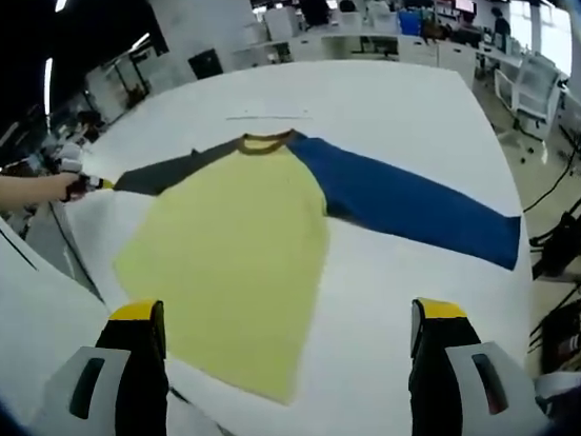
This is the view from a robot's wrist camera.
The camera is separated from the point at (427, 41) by 124.0 centimeters.
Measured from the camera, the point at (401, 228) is 25.8 centimeters away.
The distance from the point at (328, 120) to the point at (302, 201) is 24.8 centimeters.
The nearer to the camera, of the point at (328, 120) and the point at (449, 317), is the point at (449, 317).
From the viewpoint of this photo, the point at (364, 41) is 322.1 centimeters away.
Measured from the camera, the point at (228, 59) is 237.2 centimeters away.
